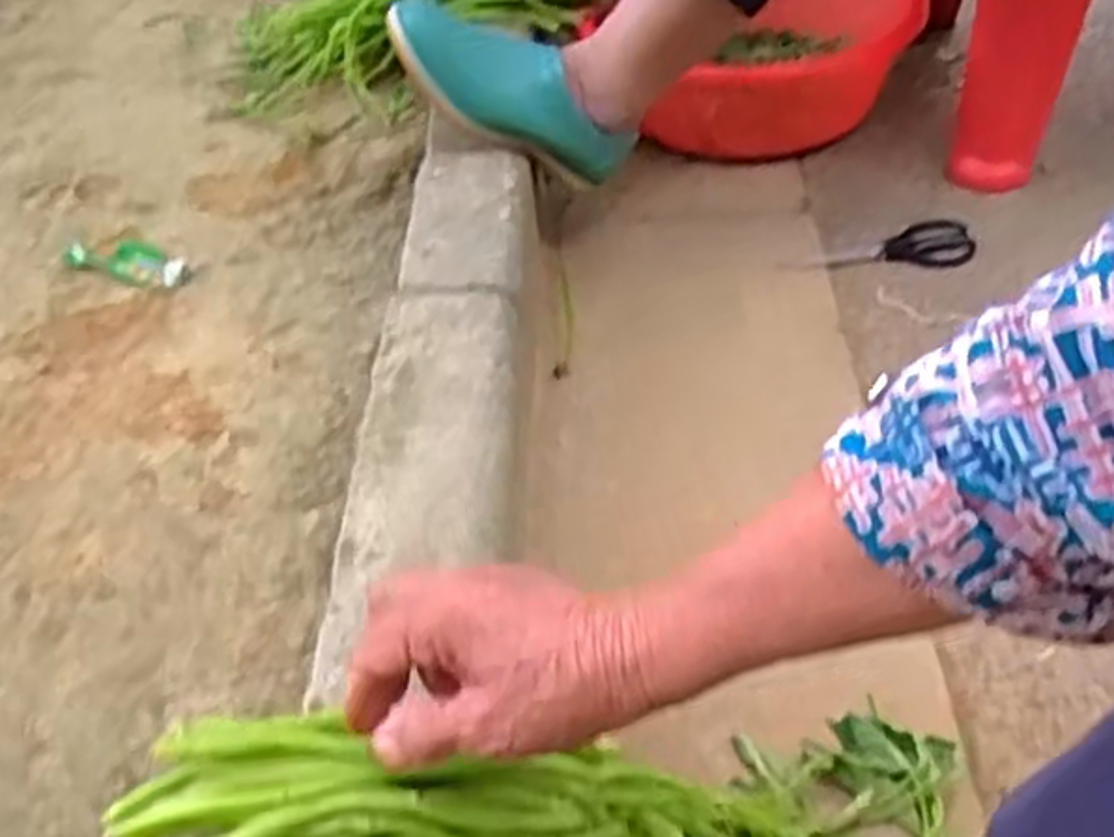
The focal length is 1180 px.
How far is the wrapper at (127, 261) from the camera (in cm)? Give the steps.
Edges: (71, 244), (187, 277)
Physical size across the view ≈ 10.1 cm
Size in pixels = √((187 - 71)² + (277 - 244)²) = 121 px
Distance = focal length × physical size / size in pixels = 1180 × 10.1 / 121 = 98.5 cm
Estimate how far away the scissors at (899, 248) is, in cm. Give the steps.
Edges: (781, 264), (966, 263)
Physical size across the view ≈ 16.4 cm
Size in pixels = √((966 - 781)² + (264 - 263)²) = 185 px
Distance = focal length × physical size / size in pixels = 1180 × 16.4 / 185 = 104.6 cm
